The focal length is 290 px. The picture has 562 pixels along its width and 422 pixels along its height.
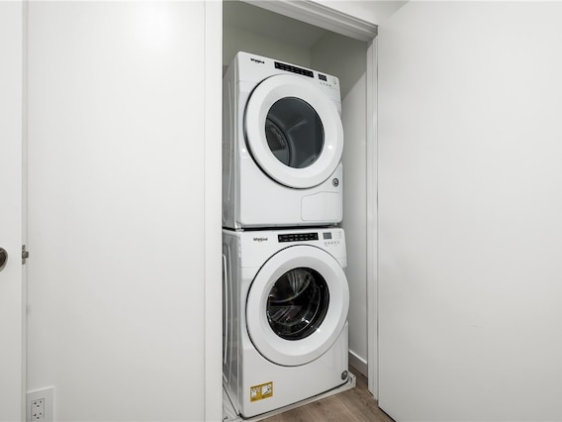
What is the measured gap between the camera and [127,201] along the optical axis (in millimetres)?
1073

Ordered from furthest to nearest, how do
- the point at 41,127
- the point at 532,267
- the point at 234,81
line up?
the point at 234,81
the point at 41,127
the point at 532,267

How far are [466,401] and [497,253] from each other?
544mm

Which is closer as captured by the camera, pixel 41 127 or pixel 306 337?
pixel 41 127

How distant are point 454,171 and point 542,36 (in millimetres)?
443

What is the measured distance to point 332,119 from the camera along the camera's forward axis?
1540mm

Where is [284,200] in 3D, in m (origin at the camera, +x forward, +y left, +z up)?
(1.42, -0.02, 0.05)

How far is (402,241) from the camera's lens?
1275 millimetres

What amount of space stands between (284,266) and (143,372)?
68cm

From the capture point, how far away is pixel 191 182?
3.78 ft

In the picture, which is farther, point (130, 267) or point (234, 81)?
point (234, 81)

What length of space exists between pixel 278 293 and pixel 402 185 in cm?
80

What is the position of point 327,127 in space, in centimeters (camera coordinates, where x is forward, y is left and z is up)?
(154, -25, 45)

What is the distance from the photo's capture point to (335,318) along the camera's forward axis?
149cm

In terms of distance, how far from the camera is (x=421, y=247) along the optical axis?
1.17 m

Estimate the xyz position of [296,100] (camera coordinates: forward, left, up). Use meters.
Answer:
(1.52, -0.08, 0.58)

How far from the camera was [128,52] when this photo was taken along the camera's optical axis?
106cm

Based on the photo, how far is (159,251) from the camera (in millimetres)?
1117

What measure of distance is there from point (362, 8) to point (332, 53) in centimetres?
64

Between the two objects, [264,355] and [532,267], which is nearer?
[532,267]

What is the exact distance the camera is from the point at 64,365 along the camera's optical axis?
101 cm

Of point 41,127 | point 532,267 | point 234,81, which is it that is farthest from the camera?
point 234,81

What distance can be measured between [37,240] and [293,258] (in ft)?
3.11
